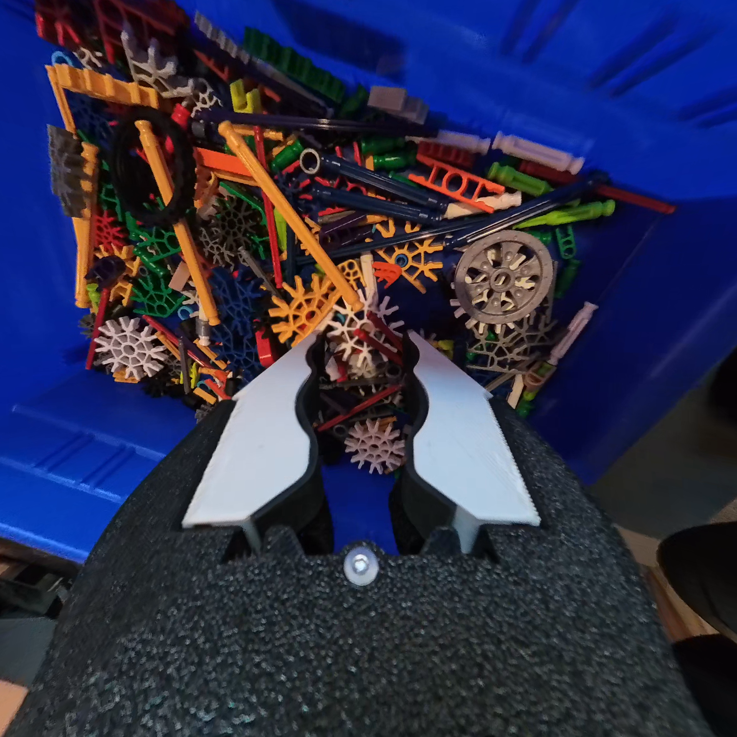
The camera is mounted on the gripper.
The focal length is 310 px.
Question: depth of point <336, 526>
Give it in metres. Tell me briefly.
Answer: Somewhere near 0.166 meters.

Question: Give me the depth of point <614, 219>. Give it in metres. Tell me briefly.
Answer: I'd estimate 0.129 meters.

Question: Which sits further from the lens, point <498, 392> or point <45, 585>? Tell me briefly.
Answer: That's point <45, 585>.

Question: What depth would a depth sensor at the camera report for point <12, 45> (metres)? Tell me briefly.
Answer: Approximately 0.120 meters.

